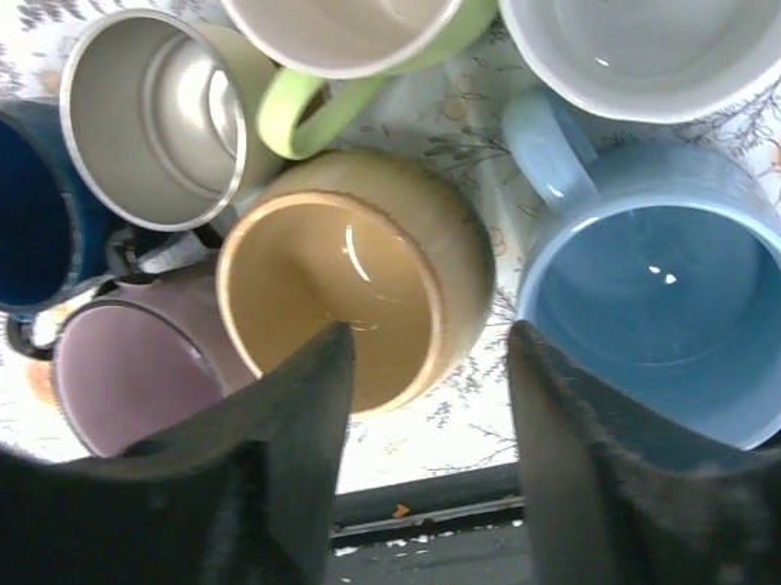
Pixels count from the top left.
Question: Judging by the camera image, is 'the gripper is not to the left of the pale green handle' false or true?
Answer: true

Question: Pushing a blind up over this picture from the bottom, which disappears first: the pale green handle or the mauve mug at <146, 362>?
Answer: the mauve mug

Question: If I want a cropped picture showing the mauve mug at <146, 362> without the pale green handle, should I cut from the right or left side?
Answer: right

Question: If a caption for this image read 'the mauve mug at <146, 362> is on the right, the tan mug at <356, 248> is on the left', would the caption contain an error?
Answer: yes

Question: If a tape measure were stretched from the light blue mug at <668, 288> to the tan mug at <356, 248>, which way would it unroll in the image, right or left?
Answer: left

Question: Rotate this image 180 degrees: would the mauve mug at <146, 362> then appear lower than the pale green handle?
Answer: no

